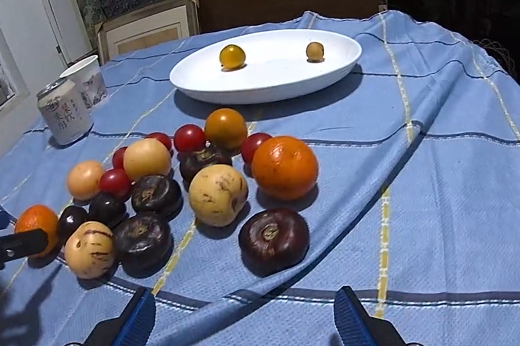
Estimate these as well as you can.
After mirroring the image left-to-right, would the dark purple fruit seen at 274,239 sit to the right or left of the round maroon fruit seen at 190,137?
left
A curtain drawn sideways across the camera's view hides the round maroon fruit seen at 190,137 sooner than the dark purple fruit seen at 274,239. Was it drawn from the left or right?
left
Suppose a lens blur is added that grows stronger with distance from the camera. Which of the round maroon fruit seen at 190,137 or the dark purple fruit seen at 274,239 would be less blurred?
the dark purple fruit
